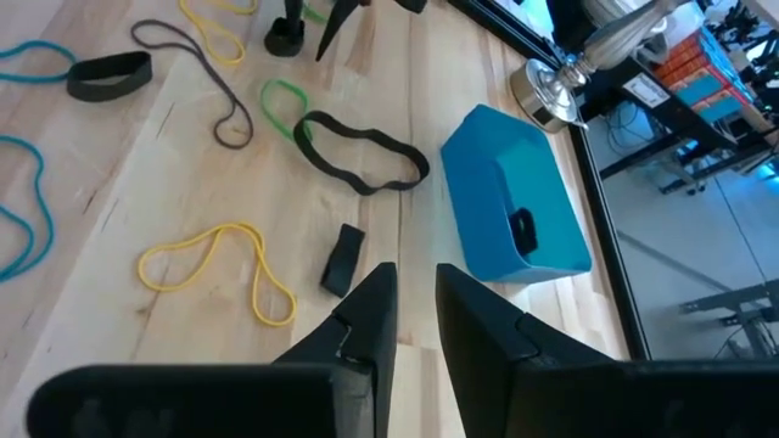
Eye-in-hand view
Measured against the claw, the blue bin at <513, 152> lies right.
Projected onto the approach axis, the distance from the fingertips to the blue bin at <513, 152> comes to 405 mm.
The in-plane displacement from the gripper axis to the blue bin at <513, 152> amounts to 149 mm to the right and 45 mm down.
